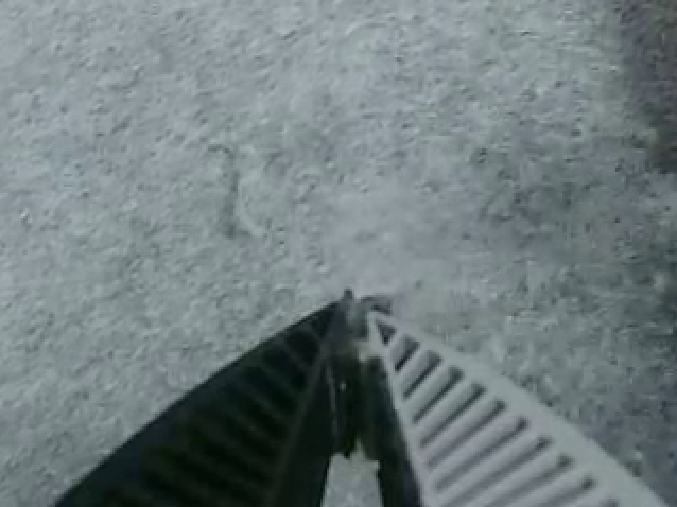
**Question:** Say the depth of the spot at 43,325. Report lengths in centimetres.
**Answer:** 29.5

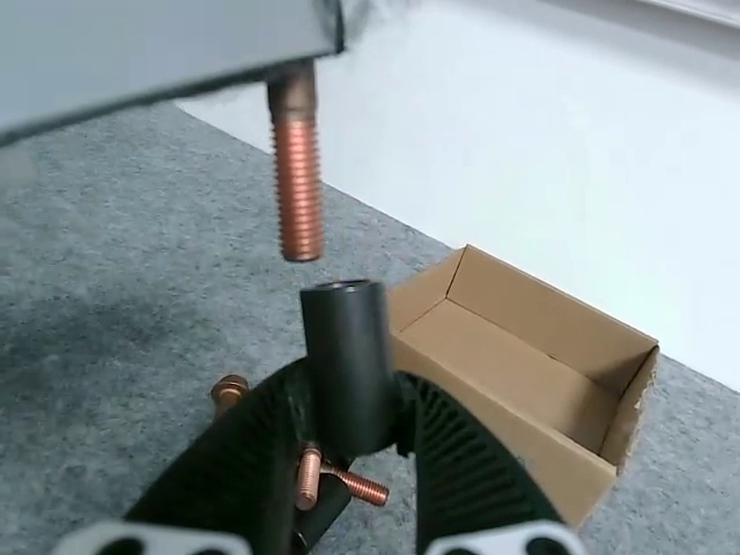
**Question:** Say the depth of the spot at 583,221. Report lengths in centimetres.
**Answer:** 44.7

